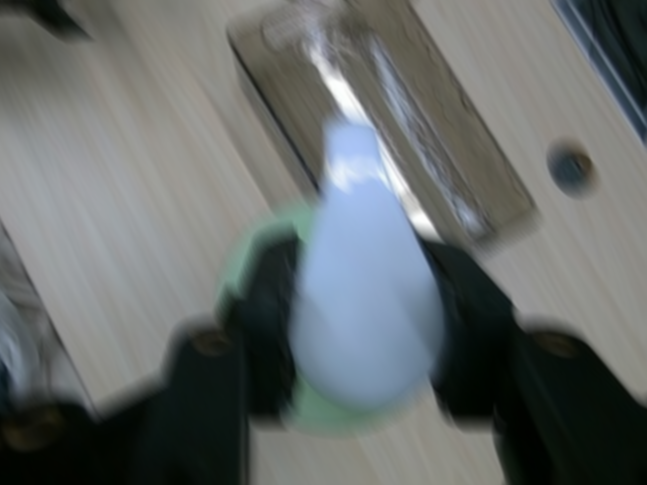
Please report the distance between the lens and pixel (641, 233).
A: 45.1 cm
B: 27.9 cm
A: 45.1 cm
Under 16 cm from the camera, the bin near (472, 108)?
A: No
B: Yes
A: No
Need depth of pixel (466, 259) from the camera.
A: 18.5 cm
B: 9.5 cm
B: 9.5 cm
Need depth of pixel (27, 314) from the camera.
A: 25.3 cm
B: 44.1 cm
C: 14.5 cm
B: 44.1 cm
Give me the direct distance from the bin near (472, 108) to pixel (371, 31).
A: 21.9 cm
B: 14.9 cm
B: 14.9 cm
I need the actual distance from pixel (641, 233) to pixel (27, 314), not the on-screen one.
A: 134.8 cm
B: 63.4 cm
B: 63.4 cm
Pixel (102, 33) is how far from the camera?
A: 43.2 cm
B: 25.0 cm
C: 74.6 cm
A: 43.2 cm
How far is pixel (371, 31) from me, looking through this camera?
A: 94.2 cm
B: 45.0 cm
B: 45.0 cm
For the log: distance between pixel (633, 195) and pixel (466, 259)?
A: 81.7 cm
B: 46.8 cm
B: 46.8 cm
